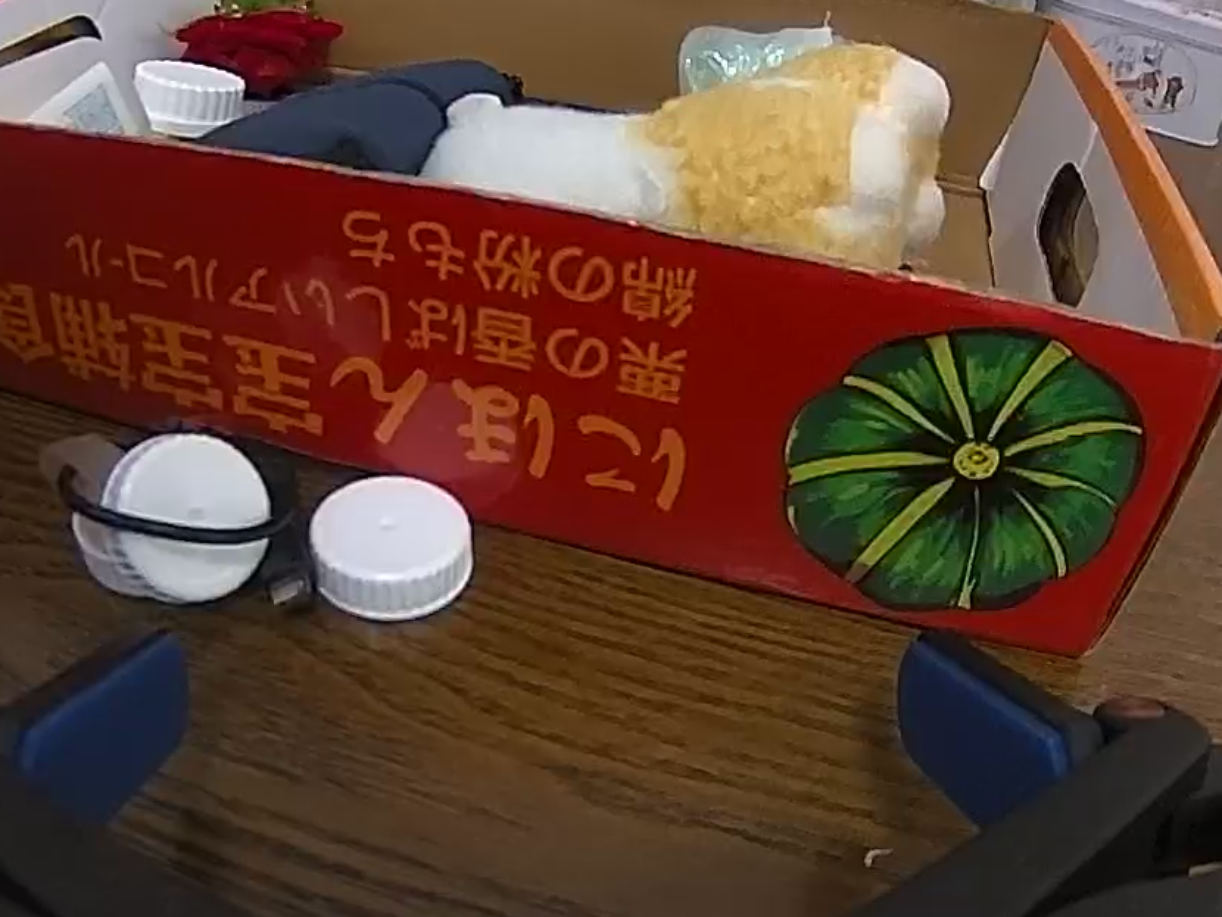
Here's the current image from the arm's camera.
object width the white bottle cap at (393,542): 0.028 m
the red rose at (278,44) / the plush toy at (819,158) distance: 0.235 m
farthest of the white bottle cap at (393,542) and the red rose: the red rose
